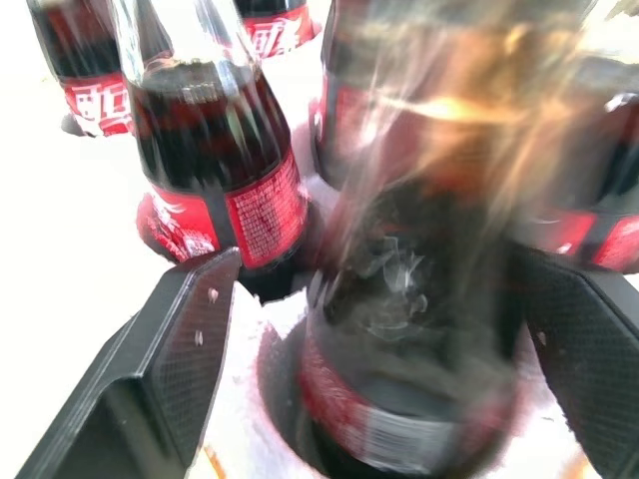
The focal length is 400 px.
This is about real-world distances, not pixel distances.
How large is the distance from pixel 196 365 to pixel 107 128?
0.164 metres

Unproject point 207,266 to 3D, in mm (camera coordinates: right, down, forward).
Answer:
(-22, 6, 81)

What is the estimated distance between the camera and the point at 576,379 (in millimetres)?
73

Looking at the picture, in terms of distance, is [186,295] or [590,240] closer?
[186,295]

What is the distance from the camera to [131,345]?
0.198 feet

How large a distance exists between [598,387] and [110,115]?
0.210 meters

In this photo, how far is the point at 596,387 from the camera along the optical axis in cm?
6.8

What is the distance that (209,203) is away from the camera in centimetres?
13.8

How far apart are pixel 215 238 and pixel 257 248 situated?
0.054ft

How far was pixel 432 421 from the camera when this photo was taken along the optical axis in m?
0.093

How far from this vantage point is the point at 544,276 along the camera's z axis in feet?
0.273

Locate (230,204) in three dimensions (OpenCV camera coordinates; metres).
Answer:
(-0.030, -0.012, 0.139)

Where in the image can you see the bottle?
(418,329)

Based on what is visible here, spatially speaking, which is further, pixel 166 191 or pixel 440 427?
pixel 166 191

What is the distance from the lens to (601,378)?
2.62 inches

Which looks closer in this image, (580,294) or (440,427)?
(580,294)

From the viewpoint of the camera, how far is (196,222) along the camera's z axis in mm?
143
